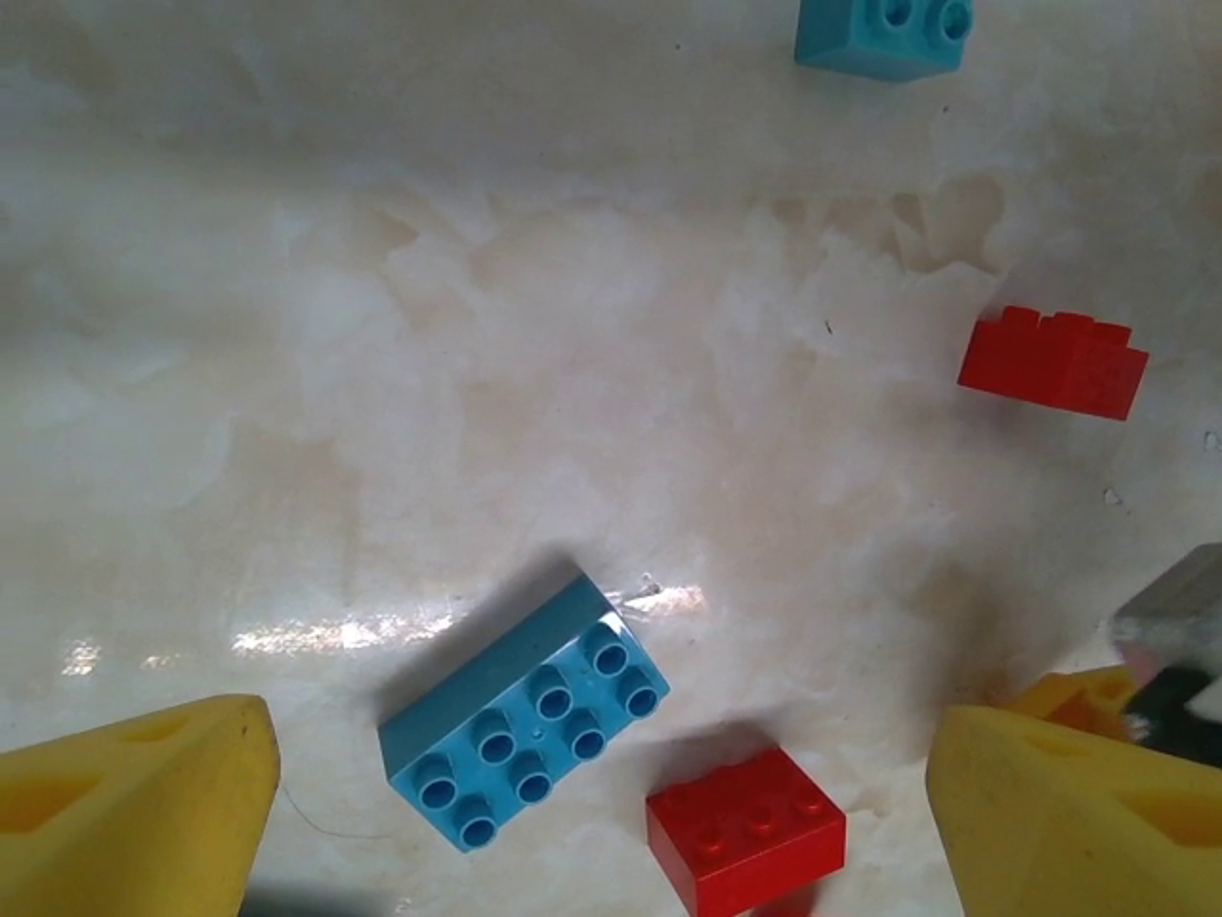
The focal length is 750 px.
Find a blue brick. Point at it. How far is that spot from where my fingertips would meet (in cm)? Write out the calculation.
Where the fingertips would meet: pixel (604, 739), depth ≈ 9.4 cm
Blue brick: pixel (527, 717), depth ≈ 17.5 cm
Forward = object depth − fingertip depth = 17.5 − 9.4 = 8.1 cm
Right of the fingertips ≈ -1.7 cm
Down from the fingertips ≈ 2.4 cm
Total distance = √(forward² + right² + down²) = √(8.1² + (-1.7)² + 2.4²) = 8.6 cm
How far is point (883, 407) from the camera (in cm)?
21.2
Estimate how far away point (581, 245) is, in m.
0.167
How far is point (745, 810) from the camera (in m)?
0.209
